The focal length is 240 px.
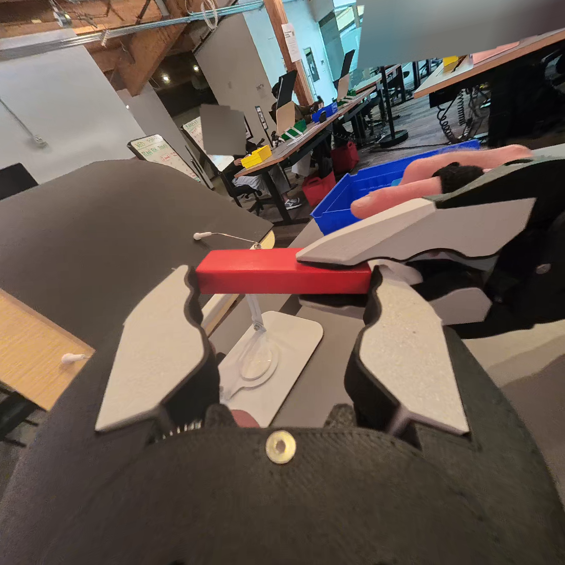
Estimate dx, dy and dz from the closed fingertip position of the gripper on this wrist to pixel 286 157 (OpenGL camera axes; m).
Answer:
(0.038, 1.129, -2.015)

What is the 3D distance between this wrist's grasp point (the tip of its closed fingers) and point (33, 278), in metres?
0.297

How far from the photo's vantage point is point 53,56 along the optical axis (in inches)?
123.03

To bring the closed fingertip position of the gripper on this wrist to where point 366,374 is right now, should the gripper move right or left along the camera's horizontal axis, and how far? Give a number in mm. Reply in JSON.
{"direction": "right", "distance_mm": 23}

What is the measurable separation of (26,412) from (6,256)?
182.2 centimetres

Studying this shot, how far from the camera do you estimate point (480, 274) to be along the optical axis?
0.430 ft

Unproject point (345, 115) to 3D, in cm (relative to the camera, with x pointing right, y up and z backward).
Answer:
(79.5, 211.9, -301.3)

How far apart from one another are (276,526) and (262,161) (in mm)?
2735

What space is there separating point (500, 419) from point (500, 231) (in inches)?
3.40

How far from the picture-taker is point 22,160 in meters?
3.010

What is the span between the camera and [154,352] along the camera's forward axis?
0.074 m

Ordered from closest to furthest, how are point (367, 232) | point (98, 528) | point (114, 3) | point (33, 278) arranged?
point (98, 528), point (367, 232), point (33, 278), point (114, 3)

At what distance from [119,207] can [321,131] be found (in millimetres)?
2892

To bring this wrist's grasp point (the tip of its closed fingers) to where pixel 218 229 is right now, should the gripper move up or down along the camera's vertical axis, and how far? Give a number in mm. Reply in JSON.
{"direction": "up", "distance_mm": 72}

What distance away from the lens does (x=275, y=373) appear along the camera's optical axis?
0.379 meters

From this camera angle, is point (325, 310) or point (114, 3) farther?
point (114, 3)

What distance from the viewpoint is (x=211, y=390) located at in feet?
0.248

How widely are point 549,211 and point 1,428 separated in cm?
226.3

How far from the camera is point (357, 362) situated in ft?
0.233

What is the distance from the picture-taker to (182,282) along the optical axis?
106 millimetres

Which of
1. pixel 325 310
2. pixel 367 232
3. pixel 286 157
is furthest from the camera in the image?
pixel 286 157

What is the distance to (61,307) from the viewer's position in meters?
0.249

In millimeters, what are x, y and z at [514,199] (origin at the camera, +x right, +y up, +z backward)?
(96, 35, -98)

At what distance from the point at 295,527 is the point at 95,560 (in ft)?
0.101

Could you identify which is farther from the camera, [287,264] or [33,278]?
[33,278]

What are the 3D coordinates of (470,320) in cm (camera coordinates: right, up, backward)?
(10.4, -2.1, -13.2)

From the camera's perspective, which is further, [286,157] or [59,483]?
[286,157]
